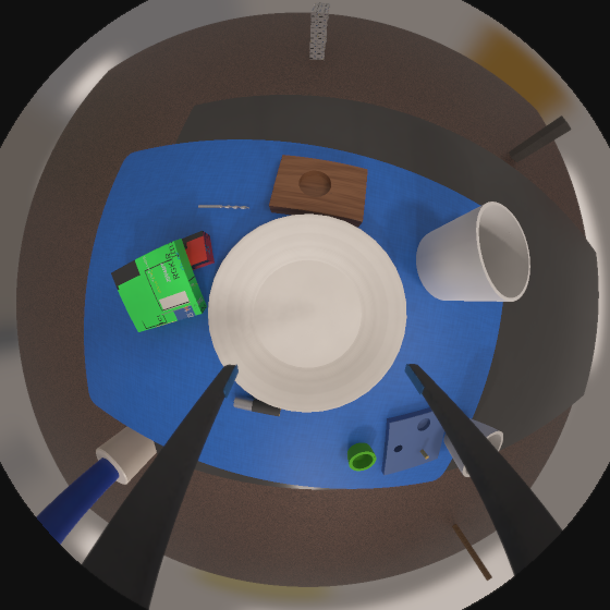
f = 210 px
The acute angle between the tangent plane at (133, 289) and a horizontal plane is 24°.
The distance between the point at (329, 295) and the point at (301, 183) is 12.2 cm.
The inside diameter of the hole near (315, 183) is 3.3 cm.
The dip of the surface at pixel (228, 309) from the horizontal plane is 30°.
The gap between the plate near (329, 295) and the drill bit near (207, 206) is 4.0 cm.
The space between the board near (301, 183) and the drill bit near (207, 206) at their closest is 2.5 cm.
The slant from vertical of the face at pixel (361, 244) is 60°.
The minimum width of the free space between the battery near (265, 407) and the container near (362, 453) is 9.8 cm.
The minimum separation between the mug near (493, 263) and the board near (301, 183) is 7.2 cm.
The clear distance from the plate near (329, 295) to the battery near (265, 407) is 1.3 cm.
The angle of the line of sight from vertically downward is 2°.
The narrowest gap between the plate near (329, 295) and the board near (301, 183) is 0.7 cm.
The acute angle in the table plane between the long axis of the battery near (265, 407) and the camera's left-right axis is 9°.
